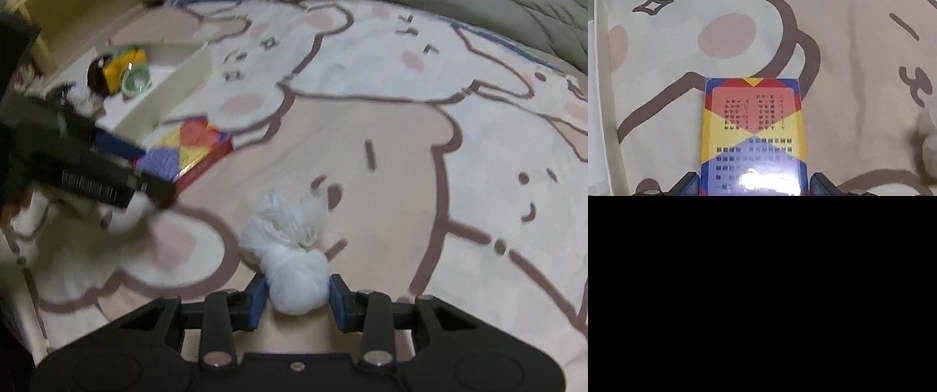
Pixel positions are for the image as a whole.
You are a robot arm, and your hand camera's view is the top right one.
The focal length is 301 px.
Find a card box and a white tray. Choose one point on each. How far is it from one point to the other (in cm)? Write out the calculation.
Card box: pixel (753, 149), depth ~ 15.6 cm
White tray: pixel (603, 73), depth ~ 18.1 cm
Gap across the image ~ 11.0 cm
Depth gap = 18.1 - 15.6 = 2.5 cm
Straight-line distance = sqrt(gap across the image**2 + depth gap**2) = sqrt(11.0**2 + 2.5**2) = 11.3 cm
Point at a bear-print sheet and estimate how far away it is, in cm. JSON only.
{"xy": [856, 25], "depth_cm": 23.2}
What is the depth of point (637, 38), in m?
0.226
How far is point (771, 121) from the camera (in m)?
0.164
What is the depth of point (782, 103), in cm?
17.4
